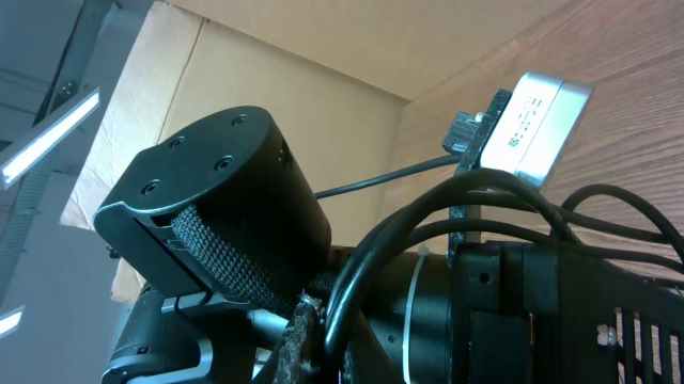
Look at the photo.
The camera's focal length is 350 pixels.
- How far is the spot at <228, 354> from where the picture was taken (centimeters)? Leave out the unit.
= 15.5
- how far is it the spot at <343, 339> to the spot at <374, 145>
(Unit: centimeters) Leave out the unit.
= 105.7
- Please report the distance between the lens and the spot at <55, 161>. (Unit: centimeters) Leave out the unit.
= 305.6
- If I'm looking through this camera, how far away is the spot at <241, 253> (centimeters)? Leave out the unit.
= 10.4
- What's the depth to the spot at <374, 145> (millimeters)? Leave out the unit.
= 1110
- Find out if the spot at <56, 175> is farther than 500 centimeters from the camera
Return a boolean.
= False
